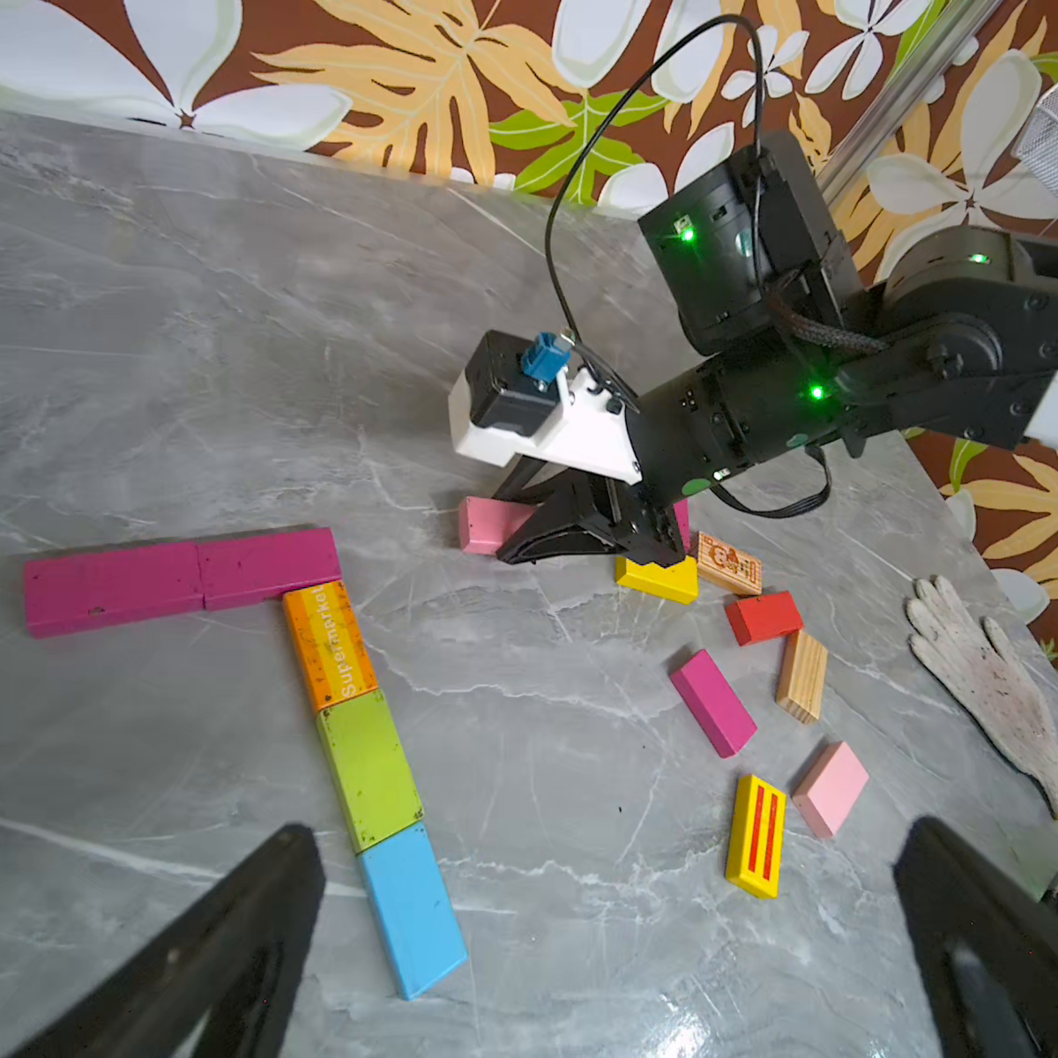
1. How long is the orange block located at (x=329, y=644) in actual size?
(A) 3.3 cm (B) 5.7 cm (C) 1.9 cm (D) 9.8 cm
(B)
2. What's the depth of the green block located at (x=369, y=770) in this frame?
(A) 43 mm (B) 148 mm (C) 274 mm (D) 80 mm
(C)
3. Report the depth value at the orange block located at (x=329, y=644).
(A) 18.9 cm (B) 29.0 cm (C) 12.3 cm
(B)
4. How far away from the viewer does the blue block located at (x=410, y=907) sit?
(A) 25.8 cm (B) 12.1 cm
(A)
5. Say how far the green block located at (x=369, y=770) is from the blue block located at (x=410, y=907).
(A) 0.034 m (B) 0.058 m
(B)
